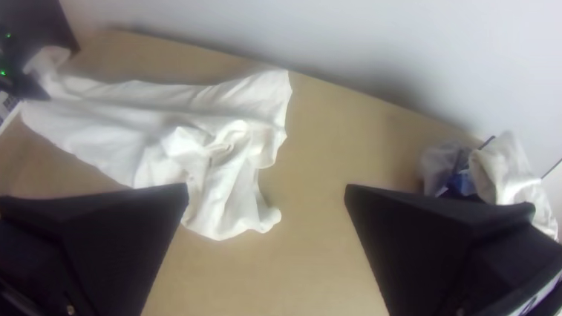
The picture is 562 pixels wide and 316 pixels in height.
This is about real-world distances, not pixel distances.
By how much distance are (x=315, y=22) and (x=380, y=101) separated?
0.225 metres

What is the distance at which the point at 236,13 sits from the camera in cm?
55.7

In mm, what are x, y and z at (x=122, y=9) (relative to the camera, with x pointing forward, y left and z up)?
(696, 594, 540)

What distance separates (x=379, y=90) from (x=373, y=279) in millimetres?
447

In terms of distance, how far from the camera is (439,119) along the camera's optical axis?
21.90 inches

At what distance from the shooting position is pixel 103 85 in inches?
17.14

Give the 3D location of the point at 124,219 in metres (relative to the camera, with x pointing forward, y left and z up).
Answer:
(0.061, 0.044, -0.019)

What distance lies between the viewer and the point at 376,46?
0.485 metres

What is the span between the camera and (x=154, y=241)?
77 millimetres

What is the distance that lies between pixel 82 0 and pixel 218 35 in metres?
0.840

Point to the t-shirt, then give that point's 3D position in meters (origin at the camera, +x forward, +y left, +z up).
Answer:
(127, 119), at (0.398, 0.278, 0.062)

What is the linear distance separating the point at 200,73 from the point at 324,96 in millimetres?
261

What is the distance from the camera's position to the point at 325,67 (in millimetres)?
593

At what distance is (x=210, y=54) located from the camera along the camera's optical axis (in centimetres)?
53.7

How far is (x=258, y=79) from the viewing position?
1.320 ft

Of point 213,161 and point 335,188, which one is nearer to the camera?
point 213,161

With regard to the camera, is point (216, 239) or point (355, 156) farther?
point (355, 156)

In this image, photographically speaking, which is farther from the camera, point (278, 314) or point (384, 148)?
point (384, 148)
